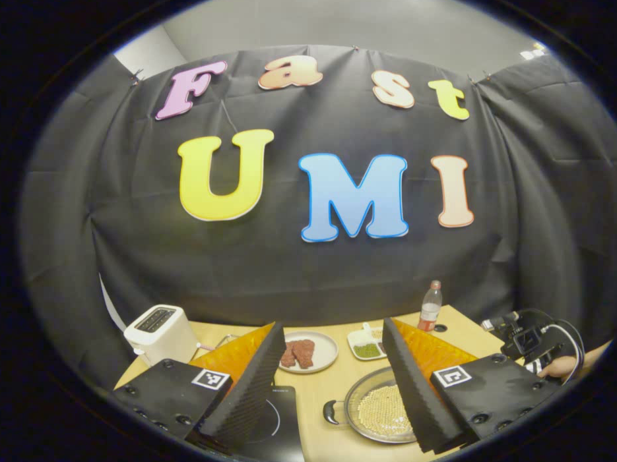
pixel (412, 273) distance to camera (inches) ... 27.7
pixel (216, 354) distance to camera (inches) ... 3.7
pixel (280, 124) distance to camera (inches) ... 27.5
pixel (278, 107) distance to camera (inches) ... 27.2
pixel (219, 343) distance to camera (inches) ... 23.4
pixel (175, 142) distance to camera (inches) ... 26.1
